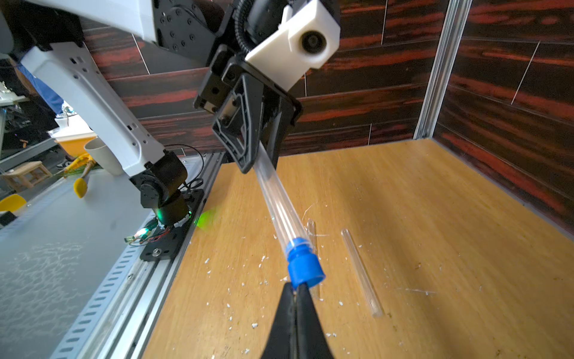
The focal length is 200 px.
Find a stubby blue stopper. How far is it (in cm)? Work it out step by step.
Location: (305, 271)
Opposite edges: (287, 269), (317, 257)
Size in the image = √((317 - 287)² + (269 - 257)²) = 32 px
Actual size ≈ 1.5 cm
Depth = focal length × actual size / size in the image = 200 × 1.5 / 32 = 9.4 cm
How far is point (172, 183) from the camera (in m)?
0.408
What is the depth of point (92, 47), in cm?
58.1
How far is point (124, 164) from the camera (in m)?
0.372
